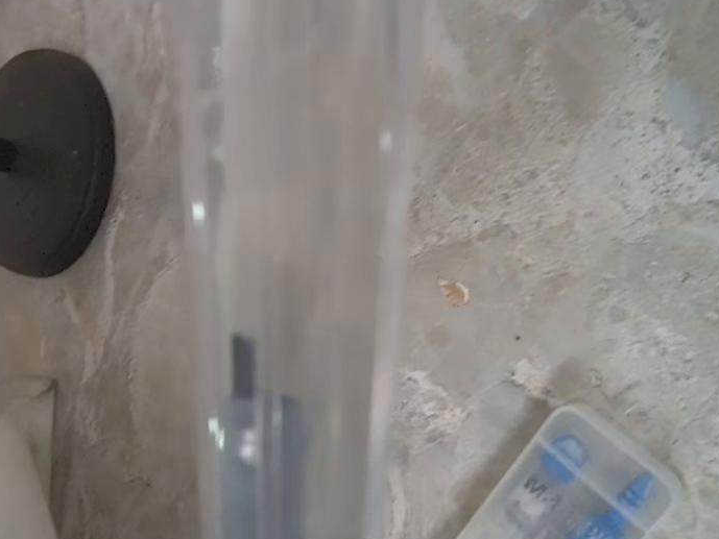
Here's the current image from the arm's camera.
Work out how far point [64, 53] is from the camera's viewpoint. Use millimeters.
369 mm
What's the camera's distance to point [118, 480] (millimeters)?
344 mm
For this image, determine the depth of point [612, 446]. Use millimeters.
230 mm
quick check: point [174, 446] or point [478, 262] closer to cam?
point [478, 262]
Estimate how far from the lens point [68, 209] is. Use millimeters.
350 mm
